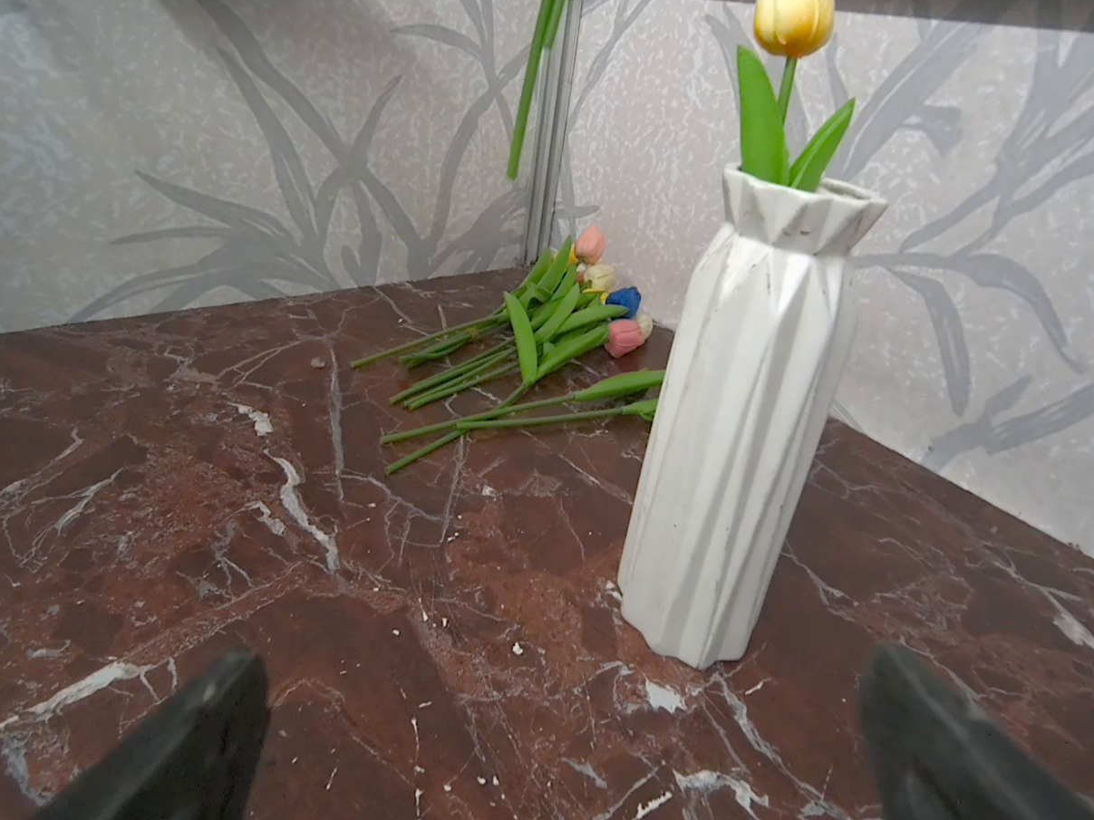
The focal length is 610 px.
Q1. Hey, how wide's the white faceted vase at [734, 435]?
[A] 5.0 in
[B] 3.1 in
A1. [B]

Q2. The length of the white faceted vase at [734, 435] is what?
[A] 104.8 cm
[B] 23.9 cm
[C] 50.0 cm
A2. [B]

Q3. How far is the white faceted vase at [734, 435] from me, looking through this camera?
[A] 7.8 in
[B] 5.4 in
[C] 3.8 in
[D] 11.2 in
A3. [D]

